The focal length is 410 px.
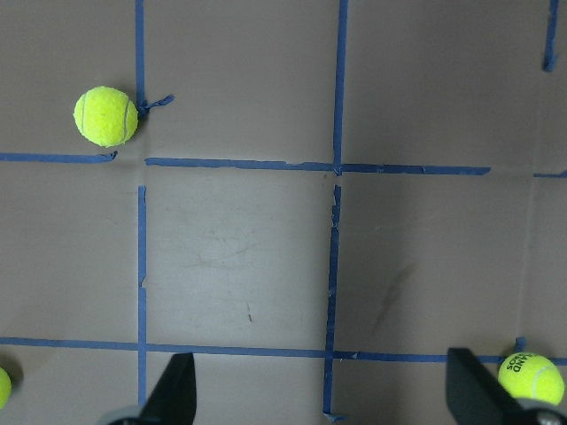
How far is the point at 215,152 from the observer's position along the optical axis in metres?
0.500

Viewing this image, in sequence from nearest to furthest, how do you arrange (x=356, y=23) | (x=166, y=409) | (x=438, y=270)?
(x=166, y=409) < (x=356, y=23) < (x=438, y=270)

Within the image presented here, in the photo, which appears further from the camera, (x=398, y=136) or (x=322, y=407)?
(x=322, y=407)

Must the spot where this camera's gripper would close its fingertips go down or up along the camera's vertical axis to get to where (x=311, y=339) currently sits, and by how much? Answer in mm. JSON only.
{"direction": "down", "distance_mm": 105}

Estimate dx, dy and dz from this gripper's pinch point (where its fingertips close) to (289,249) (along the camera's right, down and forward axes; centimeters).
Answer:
(-0.9, -1.2, 35.2)

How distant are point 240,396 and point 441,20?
52.7 centimetres

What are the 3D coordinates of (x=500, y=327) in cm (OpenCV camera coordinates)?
(27.1, 14.7, 51.9)

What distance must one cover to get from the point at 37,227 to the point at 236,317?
0.275 metres

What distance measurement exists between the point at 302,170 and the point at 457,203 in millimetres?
194

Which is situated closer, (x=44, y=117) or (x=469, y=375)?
(x=469, y=375)

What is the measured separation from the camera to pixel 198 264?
0.516m

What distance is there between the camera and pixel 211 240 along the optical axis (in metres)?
0.513

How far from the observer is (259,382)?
0.532 metres

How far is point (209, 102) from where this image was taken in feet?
1.620

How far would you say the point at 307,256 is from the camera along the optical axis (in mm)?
513

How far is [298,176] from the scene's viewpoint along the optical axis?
502 millimetres

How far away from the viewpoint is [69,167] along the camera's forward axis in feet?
1.658

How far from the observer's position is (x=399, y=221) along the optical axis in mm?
506

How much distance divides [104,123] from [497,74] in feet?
1.486

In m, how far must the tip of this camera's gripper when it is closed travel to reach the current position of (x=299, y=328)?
0.374

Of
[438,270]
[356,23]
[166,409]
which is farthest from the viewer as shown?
[438,270]

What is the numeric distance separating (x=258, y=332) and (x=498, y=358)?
30.9 cm

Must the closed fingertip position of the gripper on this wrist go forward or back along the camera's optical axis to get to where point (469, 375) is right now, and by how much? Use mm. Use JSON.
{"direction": "back", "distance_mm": 33}

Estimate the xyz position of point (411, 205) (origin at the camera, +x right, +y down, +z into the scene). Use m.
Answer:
(0.153, -0.007, 0.504)

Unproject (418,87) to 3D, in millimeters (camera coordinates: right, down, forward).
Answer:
(156, -148, 487)

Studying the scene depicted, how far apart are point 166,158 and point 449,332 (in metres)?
0.416

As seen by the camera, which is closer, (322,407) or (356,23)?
(356,23)
